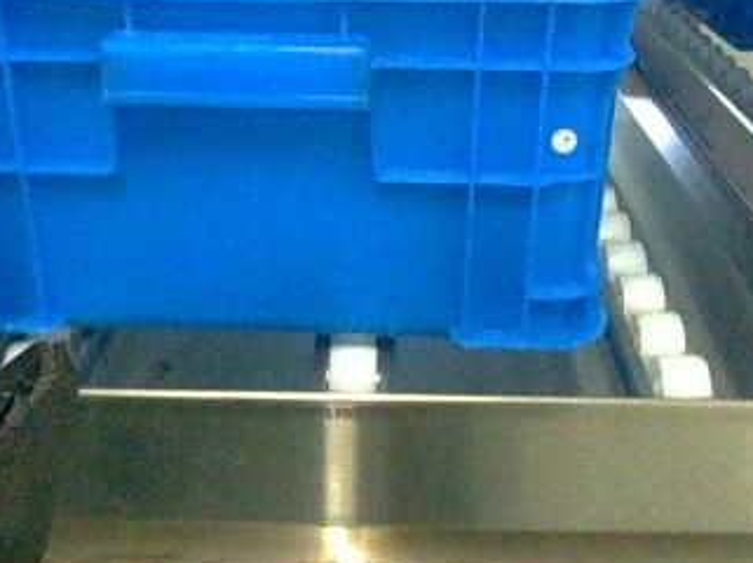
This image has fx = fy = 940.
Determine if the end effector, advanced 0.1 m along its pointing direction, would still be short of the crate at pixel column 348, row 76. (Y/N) Y
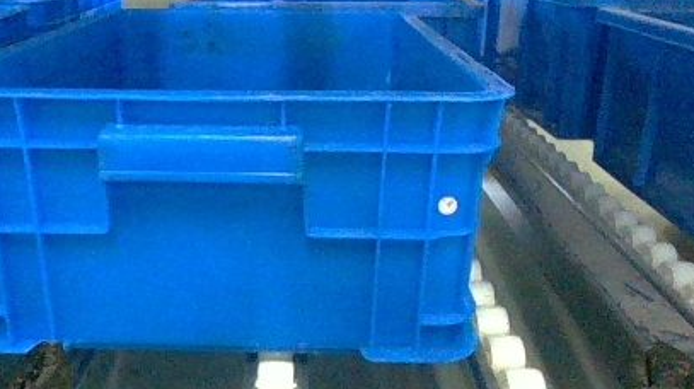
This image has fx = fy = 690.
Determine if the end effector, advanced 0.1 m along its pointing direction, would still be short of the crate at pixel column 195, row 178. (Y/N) Y
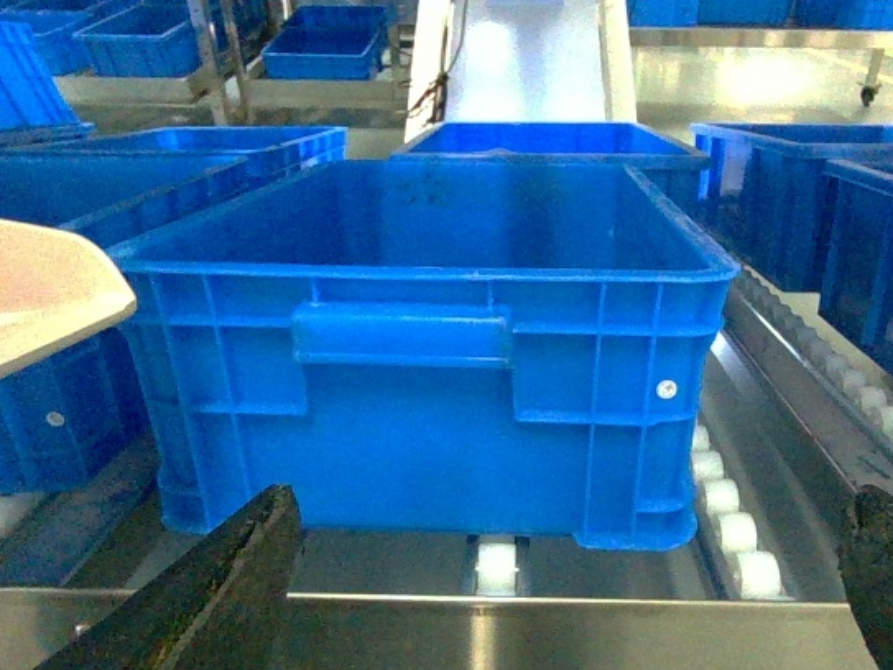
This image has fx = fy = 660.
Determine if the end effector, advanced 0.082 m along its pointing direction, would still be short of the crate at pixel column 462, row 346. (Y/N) Y
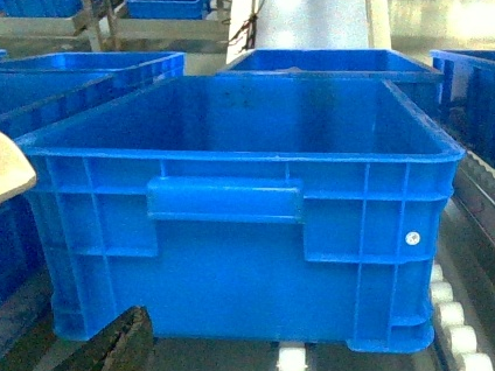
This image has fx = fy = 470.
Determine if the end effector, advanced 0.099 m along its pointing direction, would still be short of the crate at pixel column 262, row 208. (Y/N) Y
